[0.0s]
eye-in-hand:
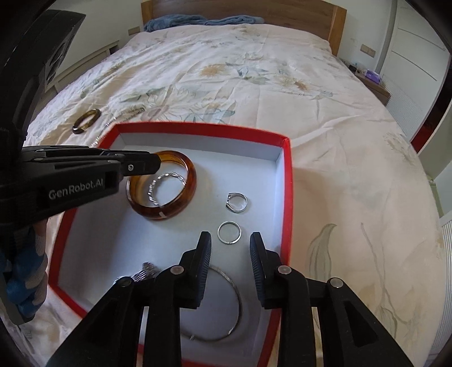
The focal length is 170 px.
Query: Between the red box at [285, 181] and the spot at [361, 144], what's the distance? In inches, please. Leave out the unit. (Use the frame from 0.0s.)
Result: 6.7
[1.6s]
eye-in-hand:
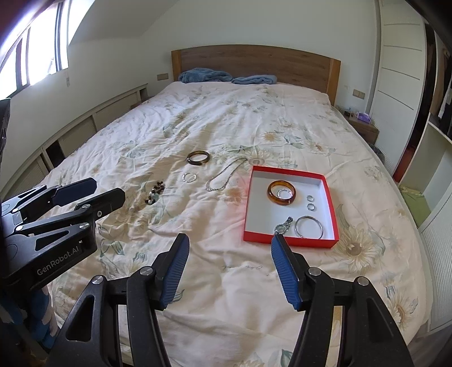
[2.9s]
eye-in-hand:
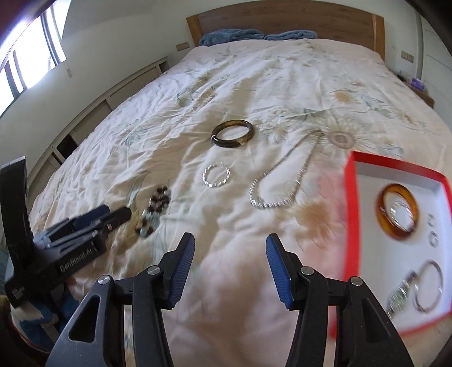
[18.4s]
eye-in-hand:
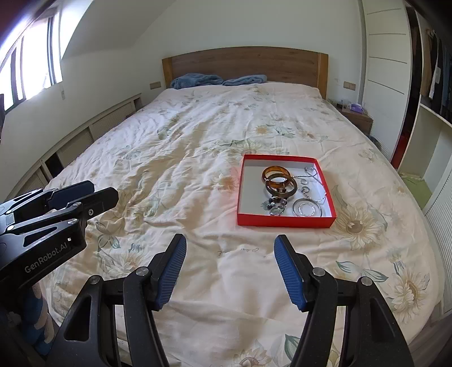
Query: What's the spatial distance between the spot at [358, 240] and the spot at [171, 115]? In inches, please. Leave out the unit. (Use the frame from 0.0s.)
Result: 11.0
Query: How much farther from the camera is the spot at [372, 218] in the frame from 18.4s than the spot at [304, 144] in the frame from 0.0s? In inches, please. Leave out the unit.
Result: 4.4
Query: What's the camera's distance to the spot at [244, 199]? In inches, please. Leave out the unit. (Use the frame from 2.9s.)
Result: 8.6
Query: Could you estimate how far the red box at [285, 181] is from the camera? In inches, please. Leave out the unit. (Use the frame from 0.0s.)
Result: 5.5
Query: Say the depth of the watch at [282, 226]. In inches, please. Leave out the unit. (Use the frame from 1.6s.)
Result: 14.5
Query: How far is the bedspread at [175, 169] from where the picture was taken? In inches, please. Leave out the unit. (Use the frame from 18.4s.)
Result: 20.2
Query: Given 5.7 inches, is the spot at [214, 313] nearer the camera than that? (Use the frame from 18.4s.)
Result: no
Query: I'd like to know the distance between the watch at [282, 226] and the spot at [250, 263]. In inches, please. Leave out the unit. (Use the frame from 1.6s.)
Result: 4.5
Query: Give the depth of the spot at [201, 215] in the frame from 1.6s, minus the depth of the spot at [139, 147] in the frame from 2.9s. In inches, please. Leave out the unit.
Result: 2.5
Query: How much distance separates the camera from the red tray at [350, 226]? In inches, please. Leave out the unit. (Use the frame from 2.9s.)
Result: 5.7
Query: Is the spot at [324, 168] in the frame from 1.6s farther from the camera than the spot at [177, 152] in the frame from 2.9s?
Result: yes
